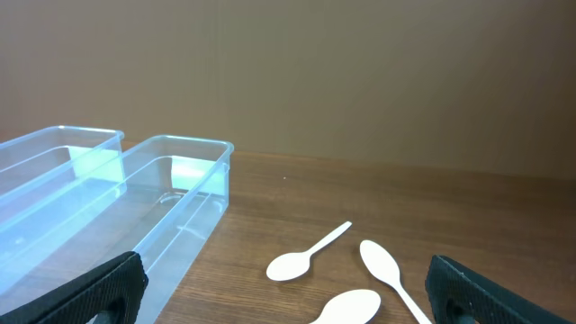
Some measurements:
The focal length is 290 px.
**How far is the white spoon near (289, 265) from my fingertips (inches)? Format: JSON**
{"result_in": 10.2}

